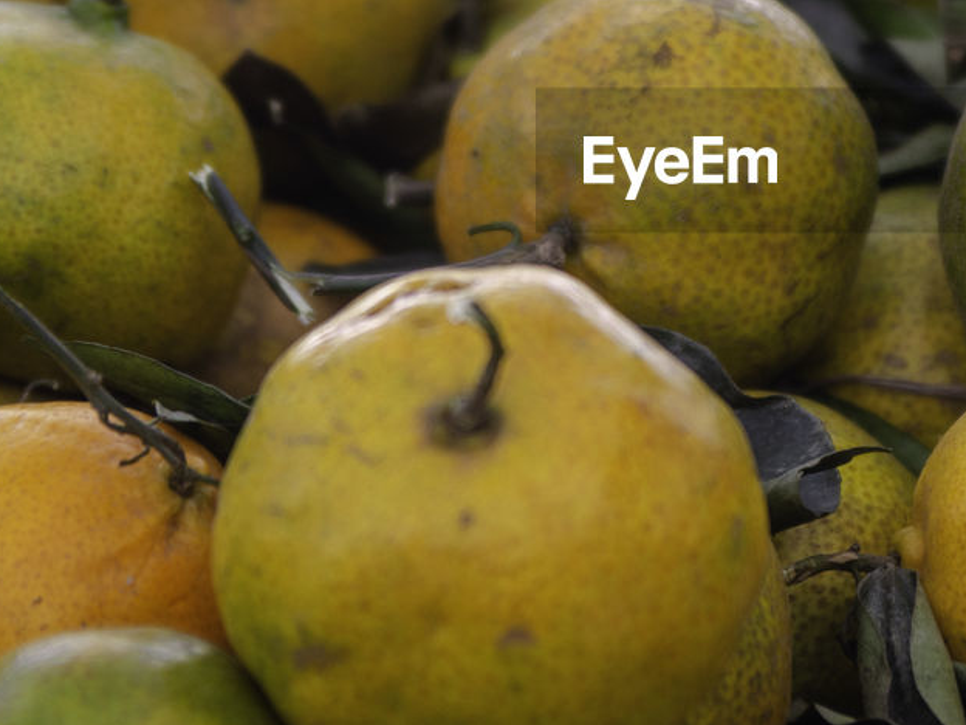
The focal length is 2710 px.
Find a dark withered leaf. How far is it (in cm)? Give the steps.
Location: (318, 158)
Opposite edges: (229, 65), (407, 248)
Span in pixels = √((407 − 229)² + (248 − 65)²) = 255 px
True span ≈ 4.3 cm
Distance = focal length × true span ÷ span in pixels = 2710 × 4.3 ÷ 255 = 45.7 cm
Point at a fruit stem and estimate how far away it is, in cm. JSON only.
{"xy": [98, 391], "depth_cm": 34.1}
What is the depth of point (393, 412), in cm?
30.2
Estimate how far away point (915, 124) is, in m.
0.462
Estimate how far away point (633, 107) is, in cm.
38.5
